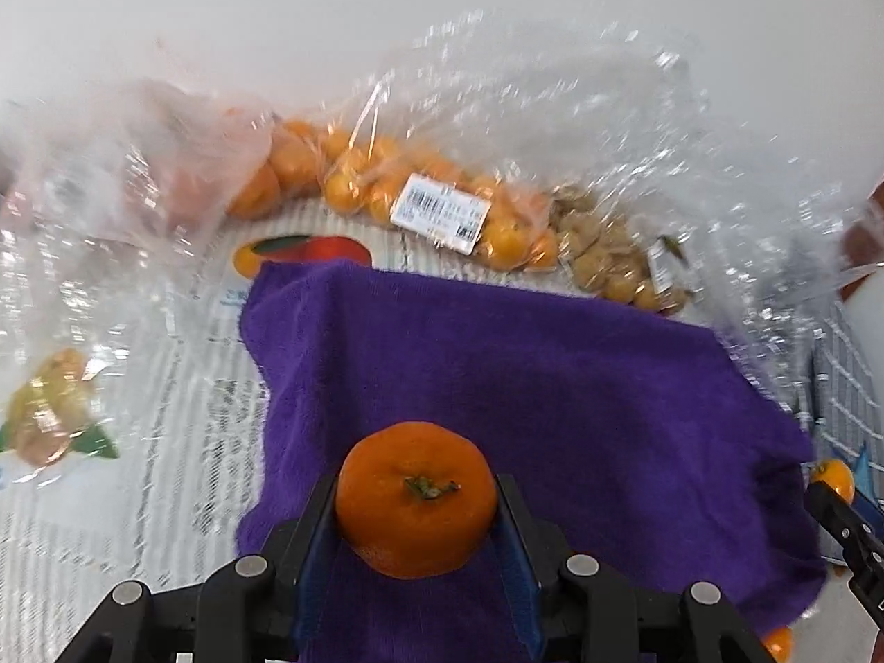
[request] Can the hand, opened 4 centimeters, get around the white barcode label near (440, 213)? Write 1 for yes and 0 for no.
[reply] 0
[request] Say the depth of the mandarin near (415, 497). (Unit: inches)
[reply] Roughly 3.8 inches from the viewpoint.
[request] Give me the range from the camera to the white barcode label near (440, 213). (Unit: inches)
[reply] Somewhere near 10.3 inches.
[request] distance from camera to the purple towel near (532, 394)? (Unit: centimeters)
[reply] I'd say 22.6 centimeters.
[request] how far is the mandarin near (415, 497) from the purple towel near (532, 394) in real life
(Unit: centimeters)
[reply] Just about 14.5 centimeters.
